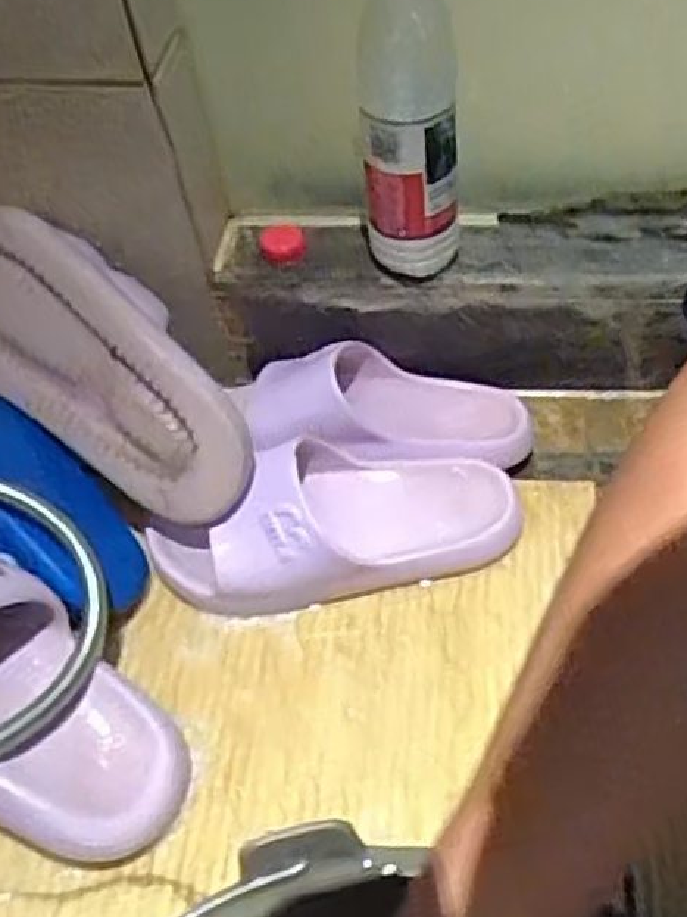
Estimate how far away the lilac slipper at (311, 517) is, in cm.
61.1
